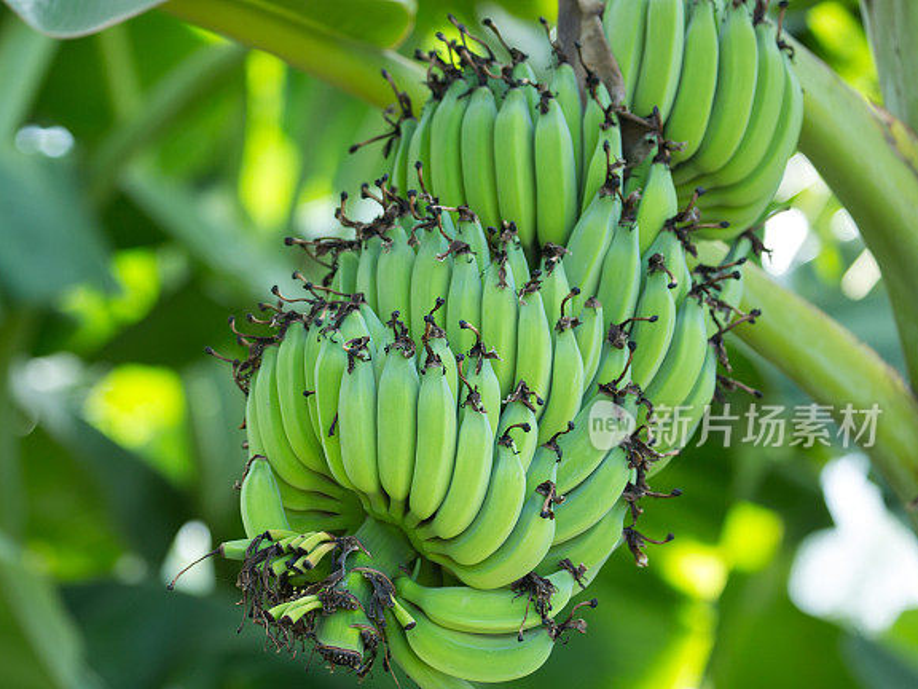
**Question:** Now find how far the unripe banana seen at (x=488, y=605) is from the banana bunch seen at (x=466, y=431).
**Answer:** 0.12 m

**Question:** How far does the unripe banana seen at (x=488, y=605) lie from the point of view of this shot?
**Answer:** 1.27 m

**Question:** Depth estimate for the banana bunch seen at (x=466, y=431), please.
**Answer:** 1.26 m

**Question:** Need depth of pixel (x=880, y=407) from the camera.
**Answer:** 1.54 m

